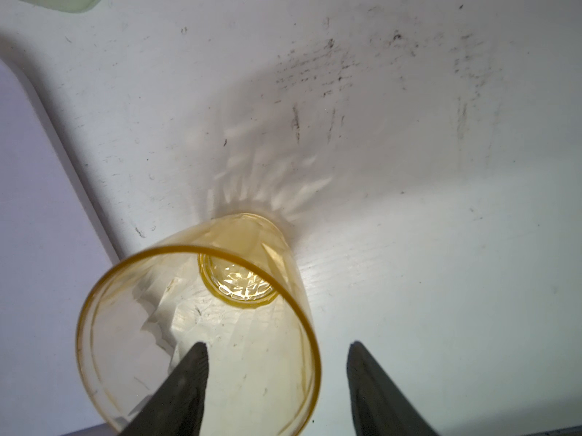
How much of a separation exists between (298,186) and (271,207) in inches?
0.88

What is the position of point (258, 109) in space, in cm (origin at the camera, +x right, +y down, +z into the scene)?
(-2.0, -6.1, 14.7)

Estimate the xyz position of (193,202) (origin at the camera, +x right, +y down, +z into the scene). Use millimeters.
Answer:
(-65, -10, 159)

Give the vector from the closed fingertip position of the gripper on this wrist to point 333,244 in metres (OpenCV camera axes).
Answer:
(0.032, -0.033, 0.071)

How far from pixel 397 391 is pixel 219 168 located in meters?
0.136

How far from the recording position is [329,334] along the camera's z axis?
7.14 inches

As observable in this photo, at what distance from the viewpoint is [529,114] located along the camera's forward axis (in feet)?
0.488

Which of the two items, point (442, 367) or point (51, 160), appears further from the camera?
point (442, 367)

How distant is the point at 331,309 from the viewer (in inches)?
6.96

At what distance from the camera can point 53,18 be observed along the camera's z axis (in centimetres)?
13.4

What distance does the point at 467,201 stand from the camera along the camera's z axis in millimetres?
160

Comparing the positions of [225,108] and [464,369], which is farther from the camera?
[464,369]

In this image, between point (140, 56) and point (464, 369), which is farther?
point (464, 369)

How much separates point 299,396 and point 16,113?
8.60 inches

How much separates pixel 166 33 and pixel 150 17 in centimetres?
1.2

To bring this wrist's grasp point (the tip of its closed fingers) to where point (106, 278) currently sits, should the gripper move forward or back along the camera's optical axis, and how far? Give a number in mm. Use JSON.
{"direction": "back", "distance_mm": 22}

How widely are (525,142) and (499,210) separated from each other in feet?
0.129

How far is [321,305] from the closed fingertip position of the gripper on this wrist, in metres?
0.085

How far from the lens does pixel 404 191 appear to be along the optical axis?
0.158 meters

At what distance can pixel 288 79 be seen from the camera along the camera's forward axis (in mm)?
144

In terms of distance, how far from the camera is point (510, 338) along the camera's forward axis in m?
0.181

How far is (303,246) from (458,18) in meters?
0.149

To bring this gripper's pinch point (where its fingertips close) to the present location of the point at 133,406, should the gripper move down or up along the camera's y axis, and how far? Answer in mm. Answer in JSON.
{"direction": "down", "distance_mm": 17}

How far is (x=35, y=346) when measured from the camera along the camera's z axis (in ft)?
0.593

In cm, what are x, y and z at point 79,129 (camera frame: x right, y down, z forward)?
(-13.4, -5.2, 14.7)
